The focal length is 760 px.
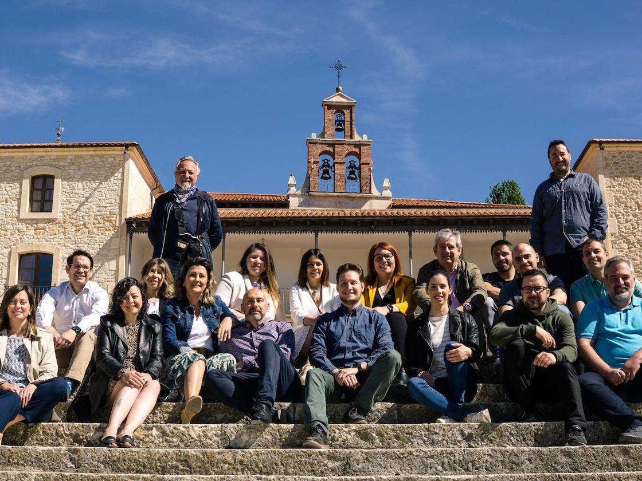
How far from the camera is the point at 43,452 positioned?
450 cm

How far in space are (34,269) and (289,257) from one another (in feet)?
24.9

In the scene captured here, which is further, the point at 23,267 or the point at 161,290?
the point at 23,267

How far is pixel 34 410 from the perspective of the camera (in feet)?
16.1

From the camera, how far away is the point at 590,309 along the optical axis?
5.46 m

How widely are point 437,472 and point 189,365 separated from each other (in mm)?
1916

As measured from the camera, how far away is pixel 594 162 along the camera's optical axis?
23.2m

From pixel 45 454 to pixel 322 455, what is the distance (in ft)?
5.39

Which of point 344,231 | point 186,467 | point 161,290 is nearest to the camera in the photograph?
point 186,467

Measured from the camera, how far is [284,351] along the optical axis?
575 centimetres

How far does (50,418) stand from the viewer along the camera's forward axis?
5.10 metres

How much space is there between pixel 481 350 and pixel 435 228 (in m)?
15.4

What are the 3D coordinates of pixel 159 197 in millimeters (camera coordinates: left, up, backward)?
(1544, 413, -7239)

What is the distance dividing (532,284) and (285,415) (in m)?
1.95

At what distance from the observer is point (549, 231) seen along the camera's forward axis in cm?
698

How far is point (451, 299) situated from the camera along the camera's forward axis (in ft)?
21.2

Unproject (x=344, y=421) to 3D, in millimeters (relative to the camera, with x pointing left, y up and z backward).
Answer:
(-156, -1216, -5081)

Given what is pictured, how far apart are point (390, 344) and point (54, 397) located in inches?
92.2

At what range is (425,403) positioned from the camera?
16.7 feet

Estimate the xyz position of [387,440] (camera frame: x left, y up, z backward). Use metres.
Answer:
(-0.41, -1.24, -4.71)

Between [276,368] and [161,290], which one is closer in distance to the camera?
[276,368]

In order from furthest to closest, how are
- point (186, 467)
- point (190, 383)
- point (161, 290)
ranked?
point (161, 290) > point (190, 383) > point (186, 467)

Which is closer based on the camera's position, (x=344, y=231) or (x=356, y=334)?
(x=356, y=334)
